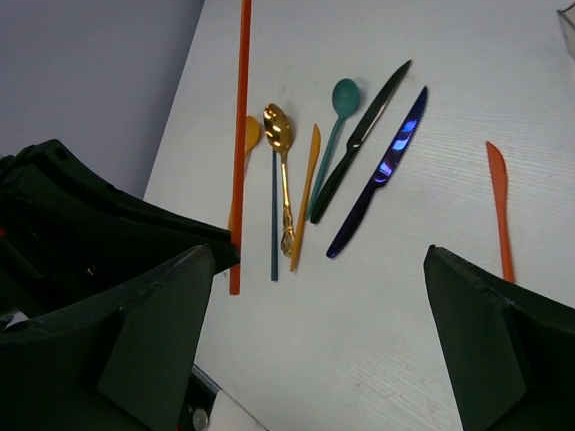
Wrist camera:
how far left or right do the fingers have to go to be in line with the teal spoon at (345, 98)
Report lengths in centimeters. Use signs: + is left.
-3.2
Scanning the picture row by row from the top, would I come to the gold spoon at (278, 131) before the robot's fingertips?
yes
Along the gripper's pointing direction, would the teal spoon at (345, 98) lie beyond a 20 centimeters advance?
yes
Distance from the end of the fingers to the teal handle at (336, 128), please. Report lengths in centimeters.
34.6
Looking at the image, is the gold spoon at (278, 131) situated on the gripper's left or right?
left
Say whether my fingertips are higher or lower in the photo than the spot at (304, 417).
higher
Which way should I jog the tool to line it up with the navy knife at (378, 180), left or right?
right
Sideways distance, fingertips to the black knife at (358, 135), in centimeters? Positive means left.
-4.7
